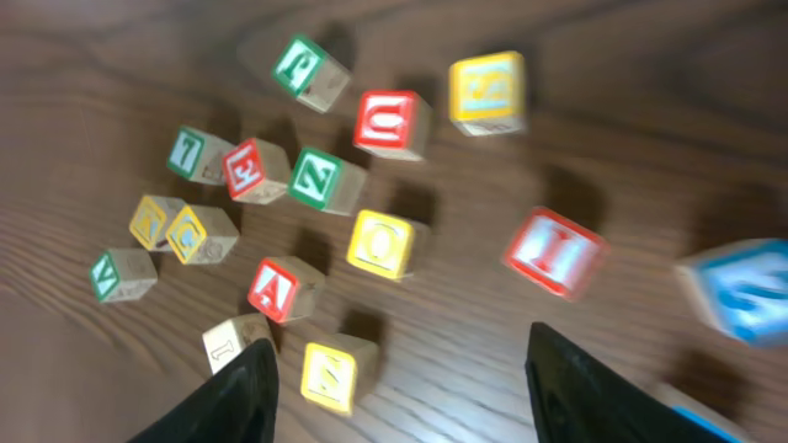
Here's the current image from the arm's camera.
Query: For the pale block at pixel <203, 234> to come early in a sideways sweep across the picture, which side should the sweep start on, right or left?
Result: left
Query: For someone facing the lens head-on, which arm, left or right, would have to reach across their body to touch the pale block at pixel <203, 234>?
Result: left
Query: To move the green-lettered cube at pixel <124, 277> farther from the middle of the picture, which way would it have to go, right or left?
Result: left
